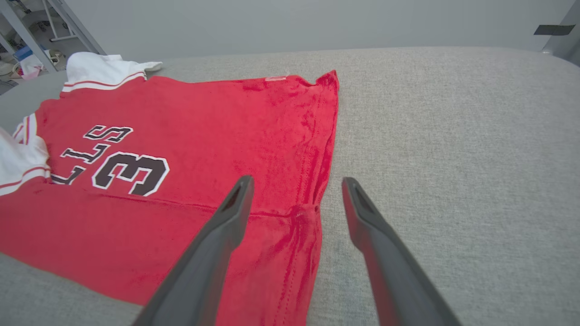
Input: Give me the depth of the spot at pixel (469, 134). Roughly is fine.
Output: 7 in
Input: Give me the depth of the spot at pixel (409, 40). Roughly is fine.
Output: 19 in
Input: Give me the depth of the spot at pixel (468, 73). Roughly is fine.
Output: 10 in
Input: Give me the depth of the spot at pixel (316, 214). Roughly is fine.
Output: 6 in
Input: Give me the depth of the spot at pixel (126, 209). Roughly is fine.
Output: 8 in
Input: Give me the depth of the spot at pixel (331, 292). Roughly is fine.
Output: 5 in
